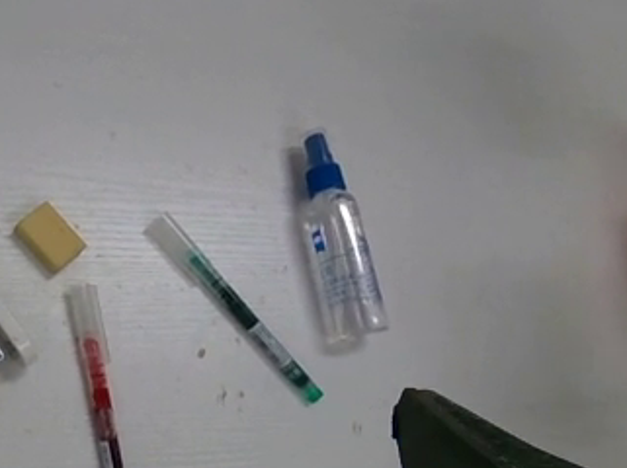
Estimate the distance that separates the tan eraser located at 47,234 and pixel 420,106. Report lengths in mm.
291 millimeters
How far off is the red pen located at 102,443 from the green pen located at 243,312 (mm)?
111 millimeters
What's the depth to the green pen located at 243,312 (mm)?
435 millimeters
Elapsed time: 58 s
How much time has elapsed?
58 seconds have elapsed.
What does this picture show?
A white tabletop is seen from above with several small items scattered on it, including pens, a spray bottle and a tan block, and a dark shape at the bottom edge.
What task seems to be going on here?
Picking up tabletop items
